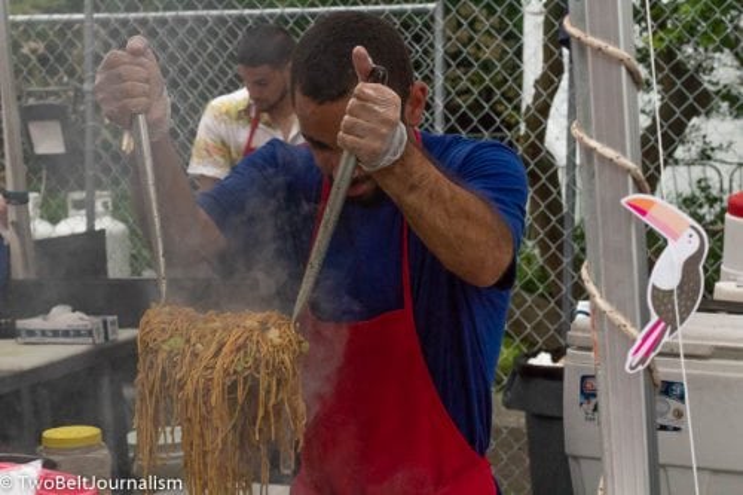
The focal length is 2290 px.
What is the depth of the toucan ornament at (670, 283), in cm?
331.7
